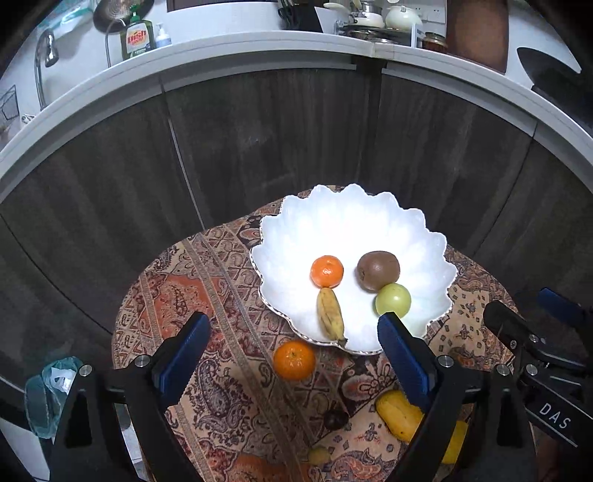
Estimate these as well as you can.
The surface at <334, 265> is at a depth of 30.4 cm.
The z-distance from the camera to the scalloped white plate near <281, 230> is 34.1 cm.
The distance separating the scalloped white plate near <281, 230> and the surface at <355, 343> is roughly 19.2 cm.
